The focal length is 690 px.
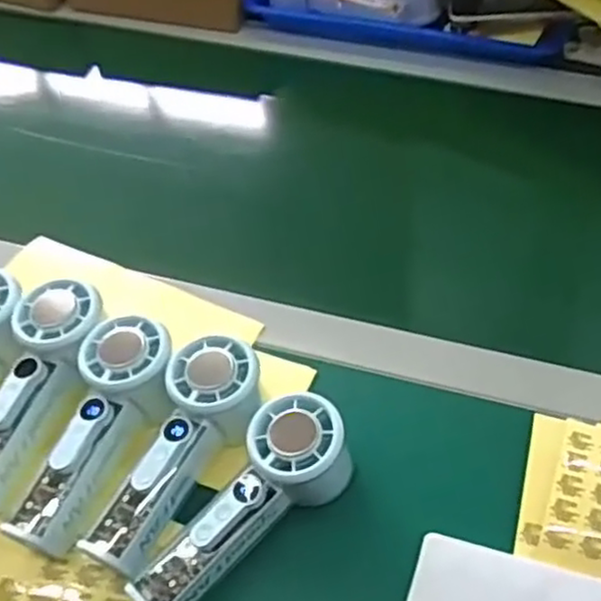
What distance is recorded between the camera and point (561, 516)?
0.399 m

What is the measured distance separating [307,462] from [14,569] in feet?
0.630

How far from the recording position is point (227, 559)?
40.8 centimetres

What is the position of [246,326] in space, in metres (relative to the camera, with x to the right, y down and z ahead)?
(-0.037, 0.023, 0.536)

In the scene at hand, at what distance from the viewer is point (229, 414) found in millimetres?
459

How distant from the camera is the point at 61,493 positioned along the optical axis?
433mm

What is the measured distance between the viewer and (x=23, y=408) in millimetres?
473

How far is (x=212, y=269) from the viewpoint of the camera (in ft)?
4.463

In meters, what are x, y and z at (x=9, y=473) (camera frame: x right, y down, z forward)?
(-0.177, 0.111, 0.457)

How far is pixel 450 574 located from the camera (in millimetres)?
388

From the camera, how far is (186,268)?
4.433ft

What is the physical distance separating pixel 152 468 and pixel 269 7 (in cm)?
52.1

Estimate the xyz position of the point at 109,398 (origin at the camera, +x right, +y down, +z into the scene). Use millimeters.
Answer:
(-117, 65, 457)

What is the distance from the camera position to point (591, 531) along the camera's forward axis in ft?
1.282
